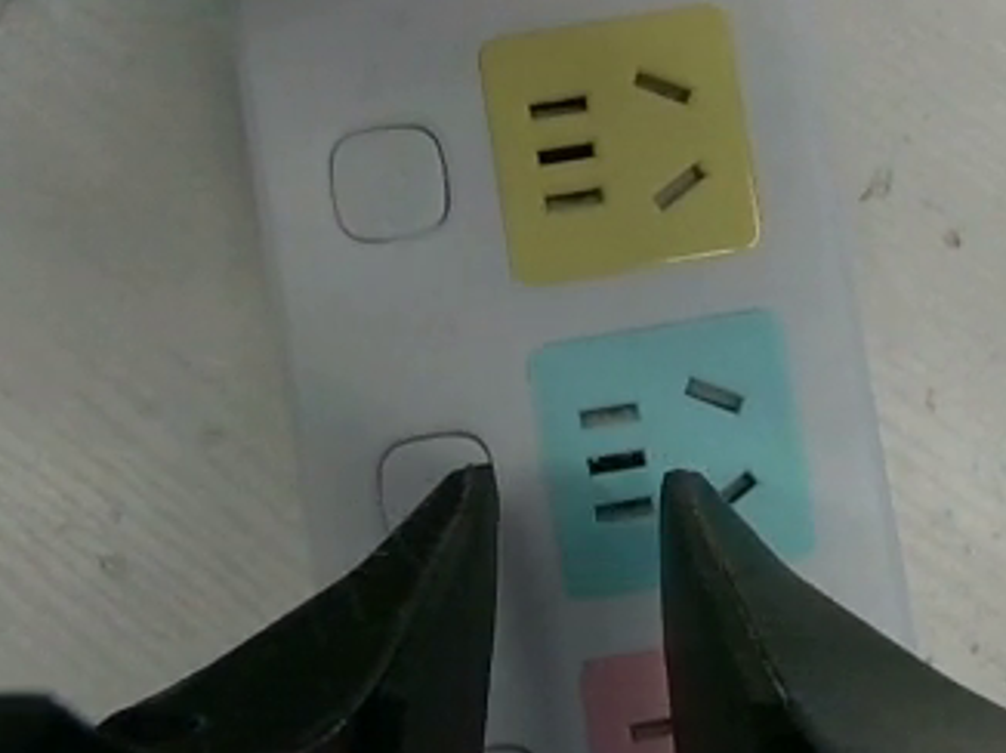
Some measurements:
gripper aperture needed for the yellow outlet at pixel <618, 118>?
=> 3.3 centimetres
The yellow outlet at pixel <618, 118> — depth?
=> 16.0 centimetres, roughly.
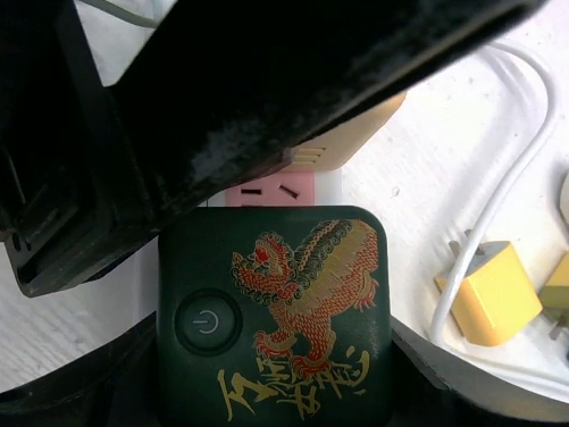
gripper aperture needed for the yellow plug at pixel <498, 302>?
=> 4.3 centimetres
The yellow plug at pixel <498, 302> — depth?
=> 22.8 centimetres, roughly.
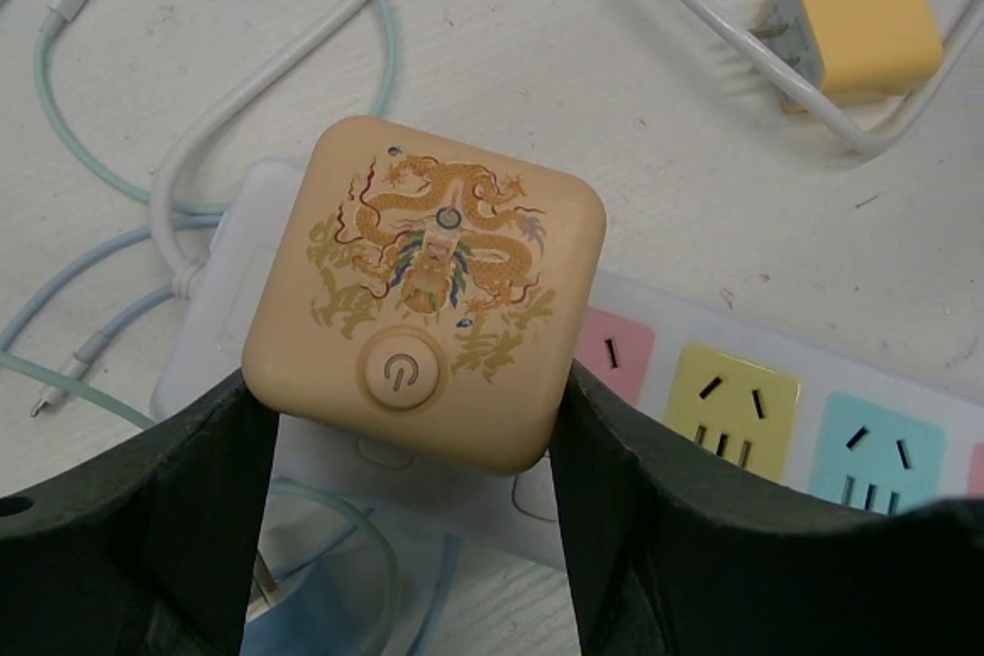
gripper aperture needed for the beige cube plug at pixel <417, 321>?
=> 5.3 centimetres
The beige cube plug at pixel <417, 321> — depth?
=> 11.1 centimetres, roughly.
